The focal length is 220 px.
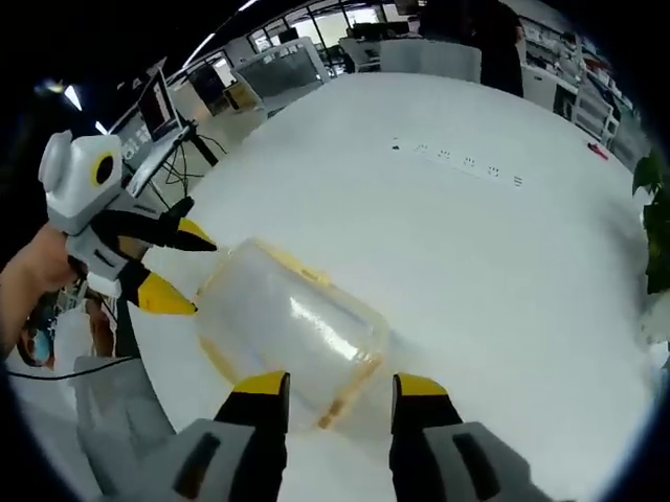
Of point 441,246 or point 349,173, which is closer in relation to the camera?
point 441,246

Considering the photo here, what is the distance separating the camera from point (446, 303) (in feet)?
0.656

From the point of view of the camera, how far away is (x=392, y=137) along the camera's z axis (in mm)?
353

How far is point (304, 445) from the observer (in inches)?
6.62

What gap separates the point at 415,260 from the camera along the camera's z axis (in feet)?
0.759

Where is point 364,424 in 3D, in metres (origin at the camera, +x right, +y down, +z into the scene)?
(0.026, 0.147, 0.167)

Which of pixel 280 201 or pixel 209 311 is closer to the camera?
pixel 209 311

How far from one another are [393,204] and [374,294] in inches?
4.98

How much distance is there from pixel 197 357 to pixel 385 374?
254 mm

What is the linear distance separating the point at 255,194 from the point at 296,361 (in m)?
0.308

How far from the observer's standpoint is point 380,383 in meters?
0.183

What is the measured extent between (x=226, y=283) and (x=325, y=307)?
0.525 feet

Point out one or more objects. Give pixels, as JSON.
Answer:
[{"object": "yellow latch", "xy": [312, 276]}]

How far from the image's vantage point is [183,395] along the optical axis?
0.737 feet

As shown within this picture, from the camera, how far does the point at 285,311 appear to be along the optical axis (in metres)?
0.246

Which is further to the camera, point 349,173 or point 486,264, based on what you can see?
point 349,173

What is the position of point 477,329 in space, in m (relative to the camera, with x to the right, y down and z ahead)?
(0.138, 0.062, 0.178)

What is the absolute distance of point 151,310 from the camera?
0.390 ft
